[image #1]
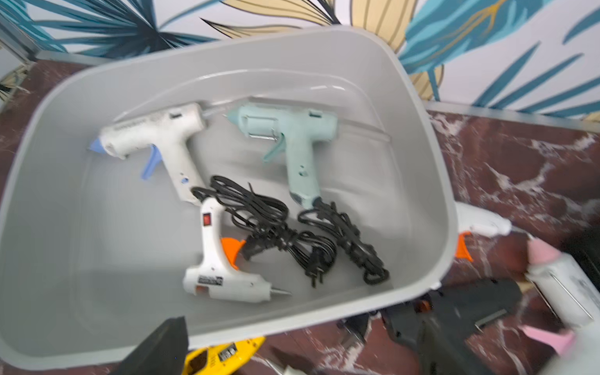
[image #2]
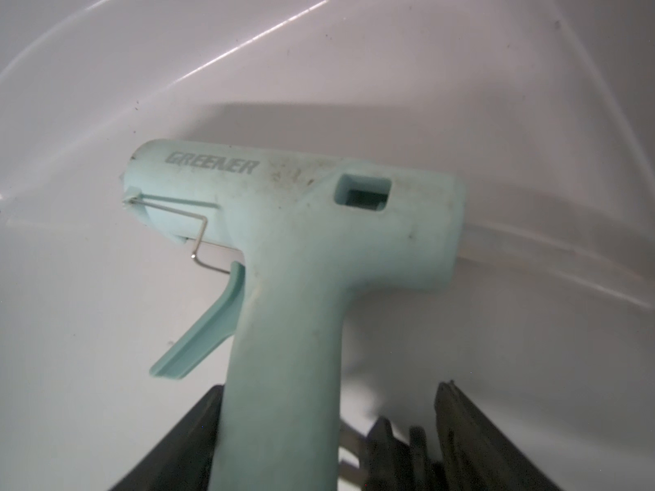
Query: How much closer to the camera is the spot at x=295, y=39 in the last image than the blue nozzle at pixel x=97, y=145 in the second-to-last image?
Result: 0.246 m
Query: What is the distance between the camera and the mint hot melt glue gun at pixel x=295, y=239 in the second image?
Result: Approx. 0.086 m
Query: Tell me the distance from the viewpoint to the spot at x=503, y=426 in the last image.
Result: Approx. 0.104 m
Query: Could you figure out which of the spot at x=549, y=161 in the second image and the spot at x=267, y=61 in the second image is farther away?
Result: The spot at x=267, y=61 in the second image
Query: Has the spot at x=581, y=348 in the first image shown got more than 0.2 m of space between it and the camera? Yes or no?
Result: Yes
